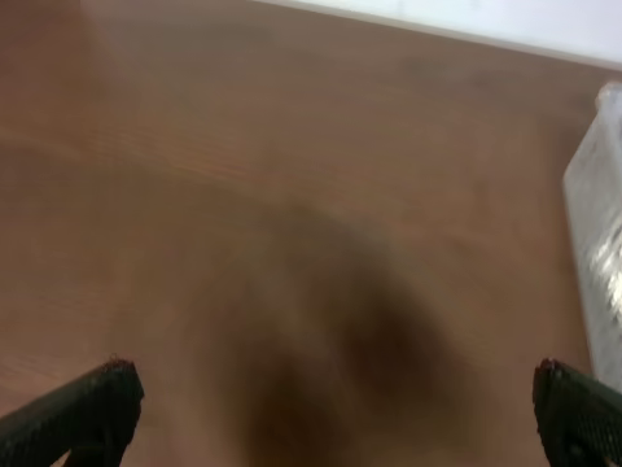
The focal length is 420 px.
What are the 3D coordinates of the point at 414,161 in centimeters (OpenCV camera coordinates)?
(9.7, -6.8, 39.2)

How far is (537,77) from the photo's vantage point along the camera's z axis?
0.490m

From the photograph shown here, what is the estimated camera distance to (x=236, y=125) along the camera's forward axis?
415 mm

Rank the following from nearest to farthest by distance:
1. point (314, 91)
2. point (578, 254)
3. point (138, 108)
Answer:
point (578, 254) < point (138, 108) < point (314, 91)

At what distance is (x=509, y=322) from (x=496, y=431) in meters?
0.078

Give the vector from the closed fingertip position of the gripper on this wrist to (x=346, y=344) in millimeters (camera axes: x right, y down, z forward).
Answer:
(20, 40, 185)

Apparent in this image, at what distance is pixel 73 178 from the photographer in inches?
14.39

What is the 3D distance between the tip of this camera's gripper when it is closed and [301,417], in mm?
174

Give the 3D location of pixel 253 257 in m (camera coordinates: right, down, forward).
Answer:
(-0.043, 0.018, 0.321)

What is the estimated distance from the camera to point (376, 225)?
34.3cm

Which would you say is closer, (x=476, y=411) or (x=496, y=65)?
(x=476, y=411)

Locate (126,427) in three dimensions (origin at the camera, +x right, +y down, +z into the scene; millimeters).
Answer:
(-40, 42, 93)

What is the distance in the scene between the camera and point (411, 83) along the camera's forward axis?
0.470m

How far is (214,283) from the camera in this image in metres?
0.306

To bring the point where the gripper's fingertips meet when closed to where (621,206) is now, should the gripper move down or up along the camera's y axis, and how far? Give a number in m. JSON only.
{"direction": "up", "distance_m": 0.051}

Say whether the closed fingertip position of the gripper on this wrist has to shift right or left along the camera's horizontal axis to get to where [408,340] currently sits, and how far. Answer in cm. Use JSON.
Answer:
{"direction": "right", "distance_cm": 6.3}

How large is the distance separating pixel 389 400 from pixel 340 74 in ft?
1.173

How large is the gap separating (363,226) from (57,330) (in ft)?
0.747

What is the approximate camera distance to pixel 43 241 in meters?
0.324

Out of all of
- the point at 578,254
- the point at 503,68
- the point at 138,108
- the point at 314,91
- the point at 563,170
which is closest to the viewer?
the point at 578,254

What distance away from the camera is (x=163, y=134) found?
40.3 cm

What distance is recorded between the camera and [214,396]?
258mm

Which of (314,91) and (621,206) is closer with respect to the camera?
(621,206)

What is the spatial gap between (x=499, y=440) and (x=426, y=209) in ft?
0.599

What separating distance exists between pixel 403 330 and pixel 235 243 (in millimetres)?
142

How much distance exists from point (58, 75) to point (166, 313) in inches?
12.68

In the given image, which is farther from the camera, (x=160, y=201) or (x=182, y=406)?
(x=160, y=201)
